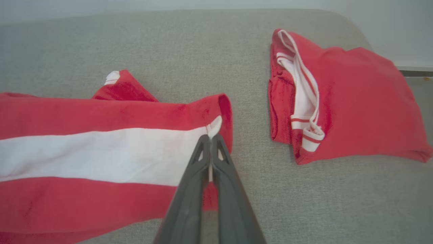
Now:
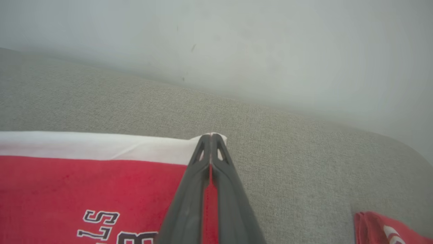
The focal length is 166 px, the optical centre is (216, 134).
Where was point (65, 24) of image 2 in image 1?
out of view
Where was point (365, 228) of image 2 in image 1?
[273, 47]
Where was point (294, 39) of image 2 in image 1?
out of view
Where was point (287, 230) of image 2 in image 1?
[219, 61]
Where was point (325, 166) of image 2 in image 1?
[250, 26]
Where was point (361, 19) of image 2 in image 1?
out of view
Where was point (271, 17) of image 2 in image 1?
out of view
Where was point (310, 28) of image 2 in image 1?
out of view
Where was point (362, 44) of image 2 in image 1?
out of view
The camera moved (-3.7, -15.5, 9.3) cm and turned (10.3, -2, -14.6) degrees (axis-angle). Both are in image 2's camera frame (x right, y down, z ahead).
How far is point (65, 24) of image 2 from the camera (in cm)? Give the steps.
Same point in image 1: out of view, so can't triangulate
Depth by eye ≈ 37.8 cm
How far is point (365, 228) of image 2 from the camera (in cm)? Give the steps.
Same point in image 1: (273, 47)
Lens distortion: too large to triangulate
Depth by eye ≈ 16.3 cm
